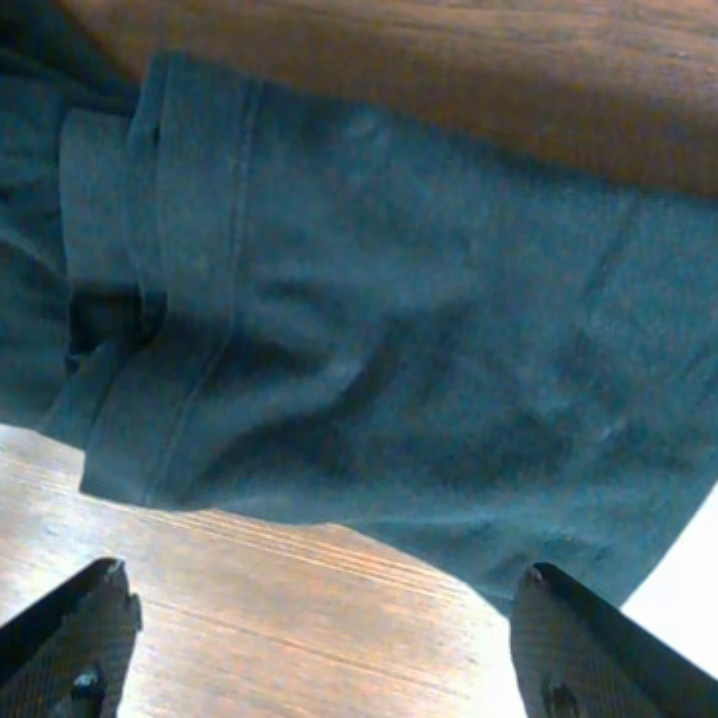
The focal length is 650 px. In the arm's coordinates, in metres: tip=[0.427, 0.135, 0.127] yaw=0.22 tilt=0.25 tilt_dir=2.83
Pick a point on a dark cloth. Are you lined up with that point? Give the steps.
Dark cloth: at (409, 338)
Where the gripper would land: (402, 368)
Error right in the image ≈ 0.002 m
Error up in the image ≈ 0.009 m
Image right, in the arm's axes = (cos(yaw), sin(yaw)) = (cos(0.22), sin(0.22)) = (0.976, 0.218)
Image up, in the arm's axes = (-sin(yaw), cos(yaw)) = (-0.218, 0.976)
Move = error right * image right + error up * image up = 0.002 * (0.976, 0.218) + 0.009 * (-0.218, 0.976) = (0.000, 0.009) m
New position = tip + move = (0.427, 0.135) + (0.000, 0.009) = (0.427, 0.144) m
Distance to move = sqrt(0.000^2 + 0.009^2) = 0.009 m
Lined up (within 0.02 m)? 0.009 < 0.02, so yes
